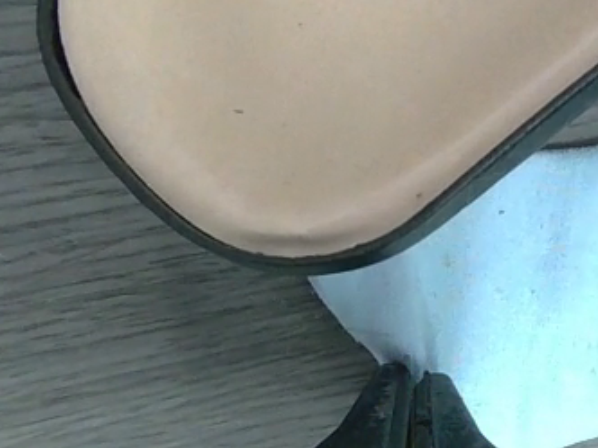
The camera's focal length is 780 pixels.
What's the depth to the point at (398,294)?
approx. 14.0 cm
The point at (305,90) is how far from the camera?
approx. 10.5 cm
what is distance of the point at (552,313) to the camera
approx. 15.2 cm
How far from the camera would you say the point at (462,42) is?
approx. 10.1 cm
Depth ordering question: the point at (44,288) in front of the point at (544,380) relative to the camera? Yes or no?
yes
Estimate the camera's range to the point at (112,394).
approx. 13.4 cm
